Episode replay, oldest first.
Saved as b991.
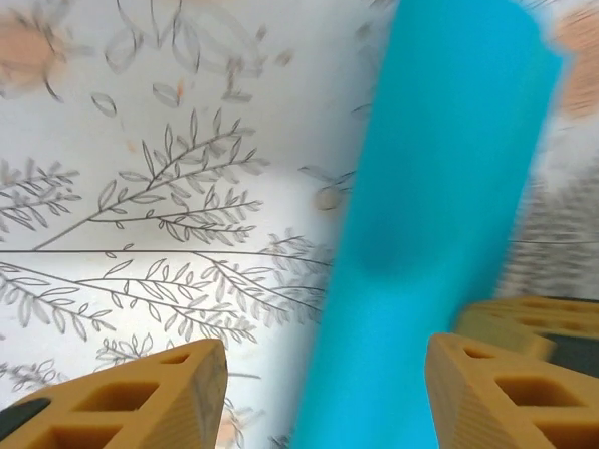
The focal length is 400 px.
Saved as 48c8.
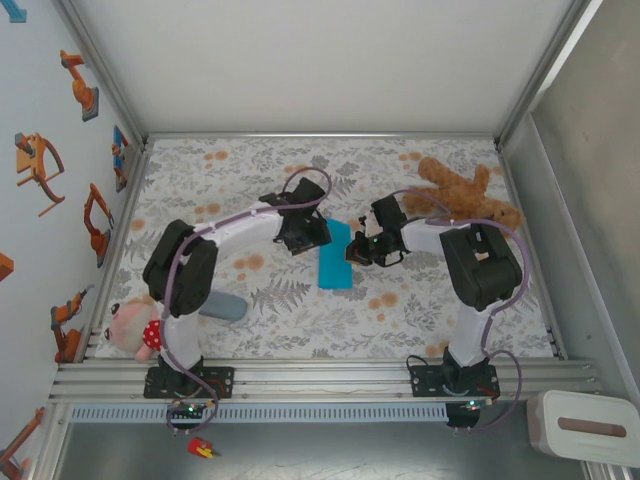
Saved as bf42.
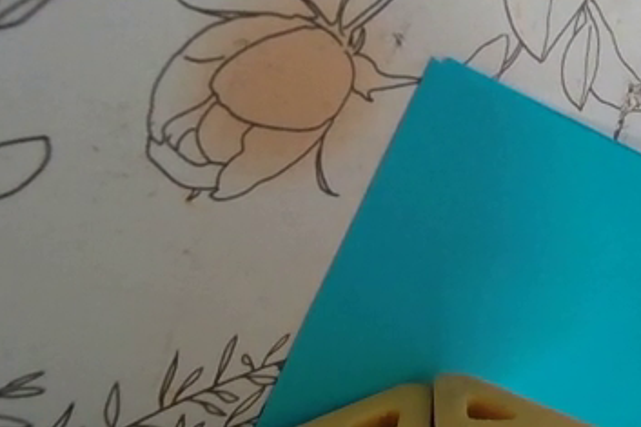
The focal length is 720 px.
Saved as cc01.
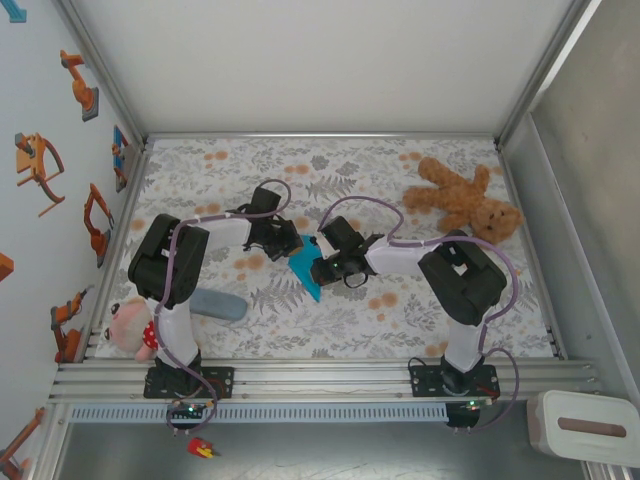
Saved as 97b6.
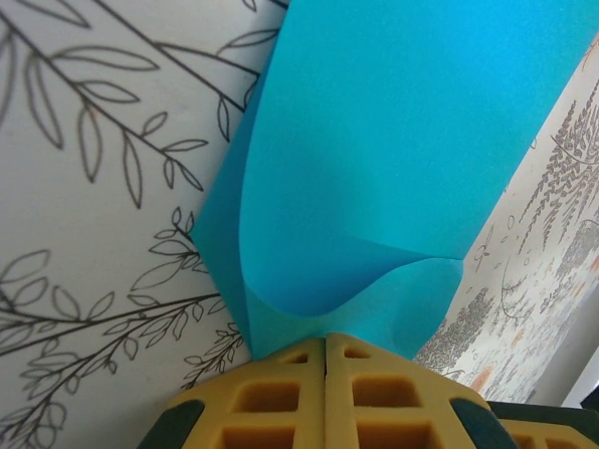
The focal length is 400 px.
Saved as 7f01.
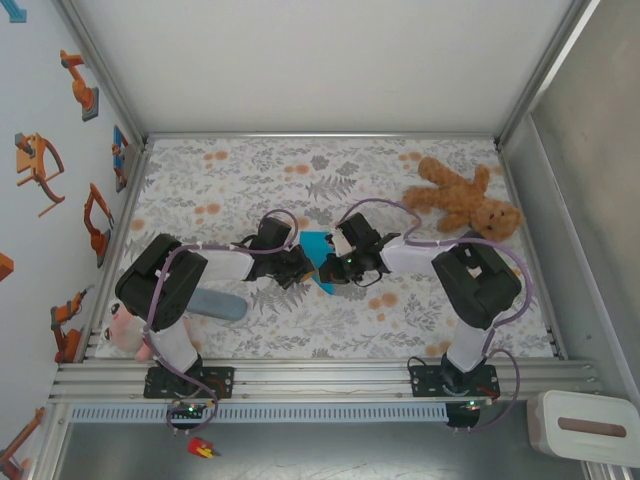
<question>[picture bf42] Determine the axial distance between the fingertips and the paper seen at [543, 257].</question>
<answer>1.0 cm</answer>
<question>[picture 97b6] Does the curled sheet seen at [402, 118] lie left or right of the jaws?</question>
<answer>right</answer>
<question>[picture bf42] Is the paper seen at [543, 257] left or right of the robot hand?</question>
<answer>right</answer>
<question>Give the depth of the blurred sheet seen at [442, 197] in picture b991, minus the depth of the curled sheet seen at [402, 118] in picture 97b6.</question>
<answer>6.1 cm</answer>
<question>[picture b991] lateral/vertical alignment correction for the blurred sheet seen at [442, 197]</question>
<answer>4.1 cm right, then 1.6 cm up</answer>
